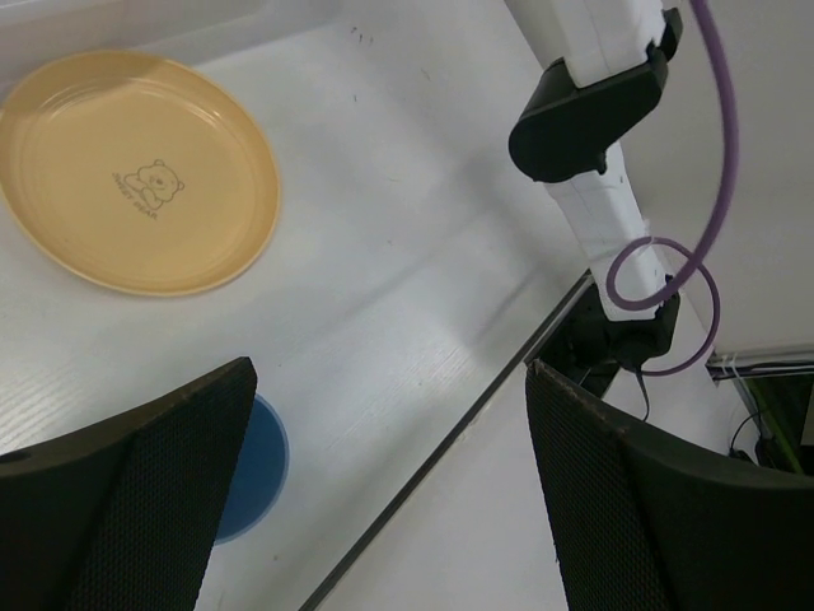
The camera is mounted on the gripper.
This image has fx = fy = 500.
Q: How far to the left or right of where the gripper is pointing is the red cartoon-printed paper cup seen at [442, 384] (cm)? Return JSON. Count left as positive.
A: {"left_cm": null}
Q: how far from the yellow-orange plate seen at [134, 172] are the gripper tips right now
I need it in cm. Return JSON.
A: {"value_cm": 34.3}
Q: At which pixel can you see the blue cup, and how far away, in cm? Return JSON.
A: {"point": [263, 461], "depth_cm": 30.1}
